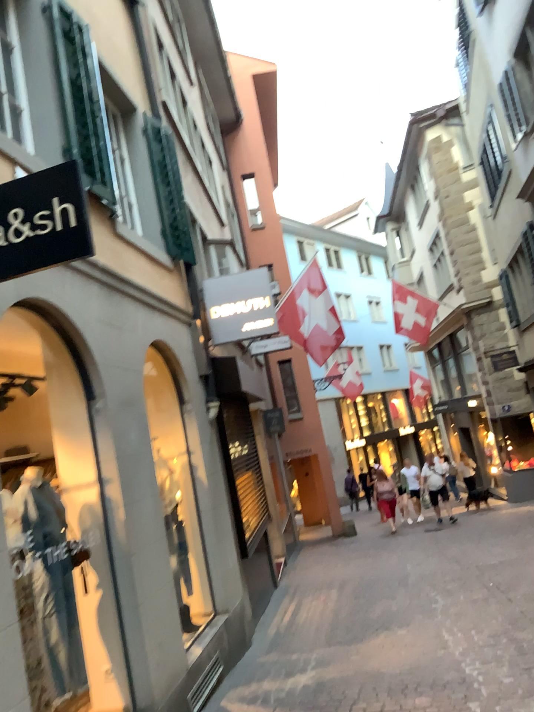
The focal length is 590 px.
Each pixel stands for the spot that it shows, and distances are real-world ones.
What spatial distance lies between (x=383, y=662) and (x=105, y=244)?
12.6ft

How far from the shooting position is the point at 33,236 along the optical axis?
233cm

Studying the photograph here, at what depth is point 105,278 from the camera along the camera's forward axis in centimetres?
441

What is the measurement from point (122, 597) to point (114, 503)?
60 centimetres

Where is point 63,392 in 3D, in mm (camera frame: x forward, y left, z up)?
(4090, 1386, -301)

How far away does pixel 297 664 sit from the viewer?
4855 mm

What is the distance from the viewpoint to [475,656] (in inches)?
173

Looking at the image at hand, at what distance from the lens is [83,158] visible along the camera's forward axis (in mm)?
4449

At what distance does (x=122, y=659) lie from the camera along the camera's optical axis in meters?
3.83

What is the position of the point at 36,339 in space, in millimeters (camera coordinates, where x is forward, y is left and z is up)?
(4062, 1567, 61)

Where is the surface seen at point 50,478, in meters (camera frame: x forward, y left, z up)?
(4.03, 1.46, -0.88)

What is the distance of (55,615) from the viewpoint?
133 inches

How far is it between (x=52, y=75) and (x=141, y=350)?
2177 mm

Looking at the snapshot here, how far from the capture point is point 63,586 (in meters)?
3.46

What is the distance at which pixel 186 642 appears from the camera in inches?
176
